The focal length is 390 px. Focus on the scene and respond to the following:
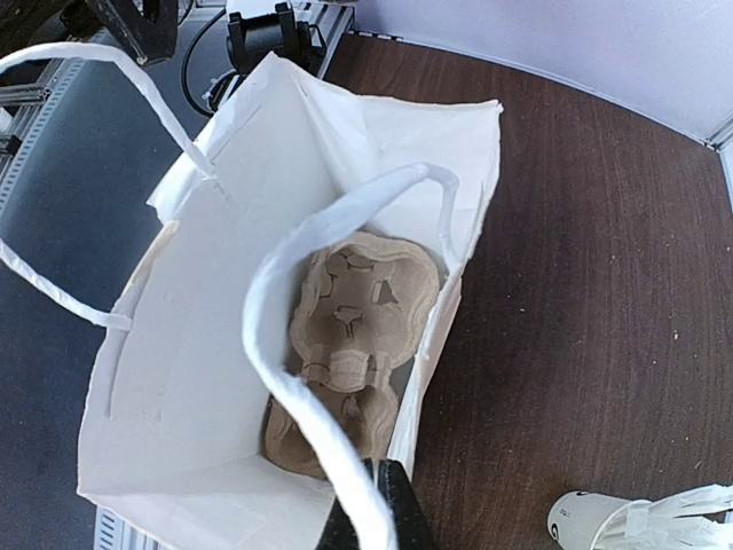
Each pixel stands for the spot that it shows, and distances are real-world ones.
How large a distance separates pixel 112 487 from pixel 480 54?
0.669 metres

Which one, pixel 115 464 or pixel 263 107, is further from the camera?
pixel 263 107

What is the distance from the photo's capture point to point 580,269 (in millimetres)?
415

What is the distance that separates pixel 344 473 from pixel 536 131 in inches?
20.11

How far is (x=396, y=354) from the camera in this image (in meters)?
0.293

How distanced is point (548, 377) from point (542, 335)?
4.7cm

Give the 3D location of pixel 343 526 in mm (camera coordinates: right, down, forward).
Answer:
(-6, 49, 63)

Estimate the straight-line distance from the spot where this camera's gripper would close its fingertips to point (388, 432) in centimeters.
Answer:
22.5

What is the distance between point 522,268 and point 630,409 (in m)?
0.219

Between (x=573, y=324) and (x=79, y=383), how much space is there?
57.4 cm

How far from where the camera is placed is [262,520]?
0.154 m

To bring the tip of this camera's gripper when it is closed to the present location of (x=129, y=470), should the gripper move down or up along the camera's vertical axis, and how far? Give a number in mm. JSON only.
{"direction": "down", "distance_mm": 29}

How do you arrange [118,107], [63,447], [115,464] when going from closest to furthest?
[115,464], [63,447], [118,107]

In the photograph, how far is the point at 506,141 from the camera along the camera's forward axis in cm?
46.1

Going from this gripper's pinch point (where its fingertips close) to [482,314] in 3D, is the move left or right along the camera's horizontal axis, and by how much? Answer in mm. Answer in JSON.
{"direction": "right", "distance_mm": 114}

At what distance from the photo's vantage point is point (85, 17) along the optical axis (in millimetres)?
474

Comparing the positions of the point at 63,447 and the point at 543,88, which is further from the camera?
the point at 543,88

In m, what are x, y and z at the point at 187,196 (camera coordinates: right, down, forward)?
(-0.075, -0.031, 0.144)

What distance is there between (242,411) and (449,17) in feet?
1.945

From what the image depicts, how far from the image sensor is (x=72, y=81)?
47.8 centimetres

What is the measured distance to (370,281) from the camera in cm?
29.9

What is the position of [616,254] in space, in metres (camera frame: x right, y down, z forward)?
(0.308, -0.022, 0.424)

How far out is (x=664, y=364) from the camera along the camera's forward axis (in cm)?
38.5

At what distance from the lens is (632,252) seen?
426 mm

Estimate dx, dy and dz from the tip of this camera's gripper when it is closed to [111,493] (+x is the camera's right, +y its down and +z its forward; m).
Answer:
(-0.105, 0.033, 0.020)

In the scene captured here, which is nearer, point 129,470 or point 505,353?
point 129,470

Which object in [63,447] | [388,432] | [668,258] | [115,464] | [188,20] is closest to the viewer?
[115,464]
